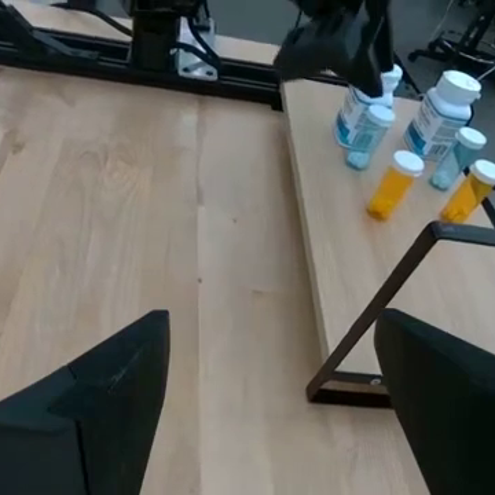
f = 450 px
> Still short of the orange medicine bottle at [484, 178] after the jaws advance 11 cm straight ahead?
yes
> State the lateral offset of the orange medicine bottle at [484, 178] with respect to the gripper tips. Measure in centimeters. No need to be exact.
right: 21
